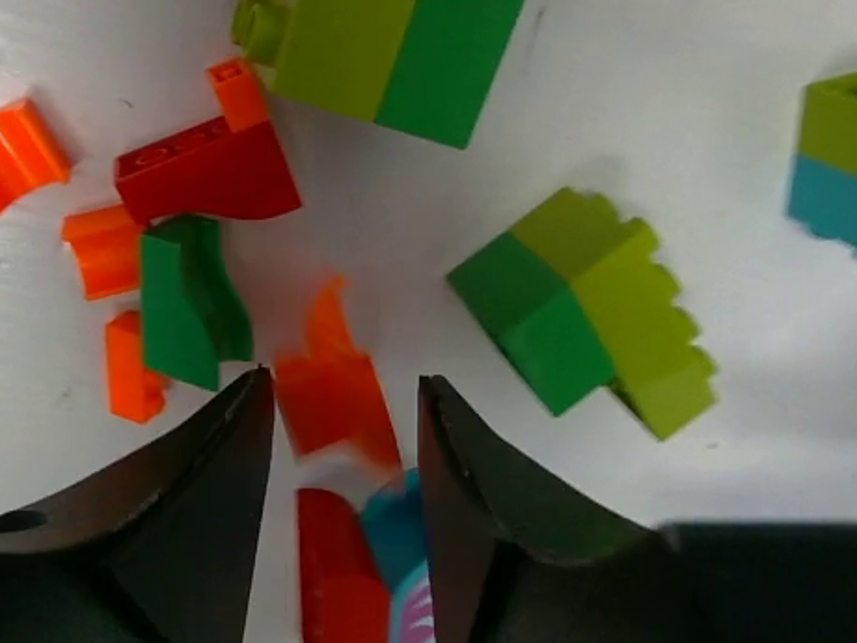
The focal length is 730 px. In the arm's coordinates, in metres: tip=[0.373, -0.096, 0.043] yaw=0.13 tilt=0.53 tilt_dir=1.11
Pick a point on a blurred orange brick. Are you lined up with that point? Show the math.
Blurred orange brick: pixel (334, 410)
Spot straight below the gripper: (326, 354)
Error right in the picture ≈ 0.001 m
Error up in the picture ≈ -0.010 m
Picture right, in the arm's axes = (cos(yaw), sin(yaw)) = (cos(0.13), sin(0.13)) = (0.992, 0.130)
Picture up, in the arm's axes = (-sin(yaw), cos(yaw)) = (-0.130, 0.992)
Move = error right × picture right + error up × picture up = 0.001 × (0.992, 0.130) + (-0.010) × (-0.130, 0.992) = (0.002, -0.010) m
New position = tip + move = (0.373, -0.096) + (0.002, -0.010) = (0.375, -0.106) m
Length of the move = √(0.002² + (-0.010)²) = 0.010 m
Lined up (within 0.02 m)? 0.010 < 0.02, so yes
